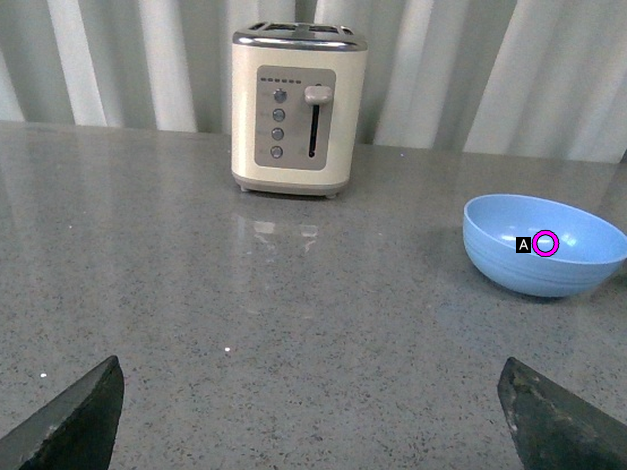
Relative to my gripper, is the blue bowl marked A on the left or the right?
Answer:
For alignment with the blue bowl marked A, the direction of travel is right.
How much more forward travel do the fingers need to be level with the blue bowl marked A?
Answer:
For the fingertips to be even with the blue bowl marked A, the arm must advance 32.3 cm.
